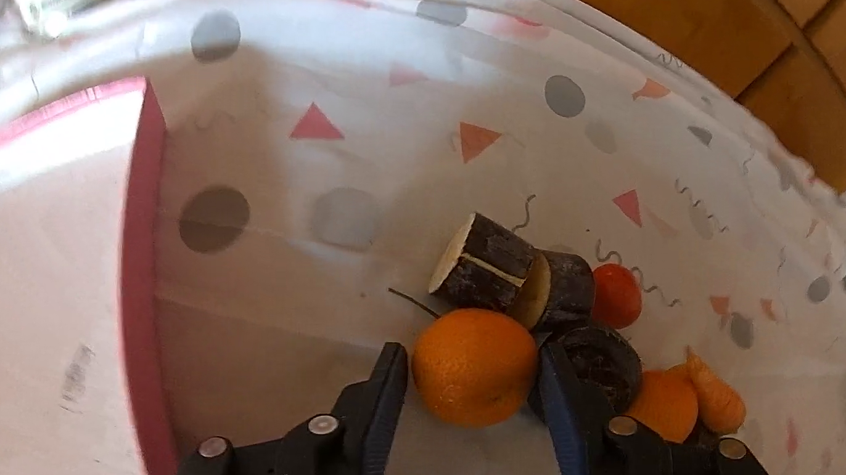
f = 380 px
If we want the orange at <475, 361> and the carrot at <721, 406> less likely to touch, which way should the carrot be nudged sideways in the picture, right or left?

Right.

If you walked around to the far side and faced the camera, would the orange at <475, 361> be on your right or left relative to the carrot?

Right.

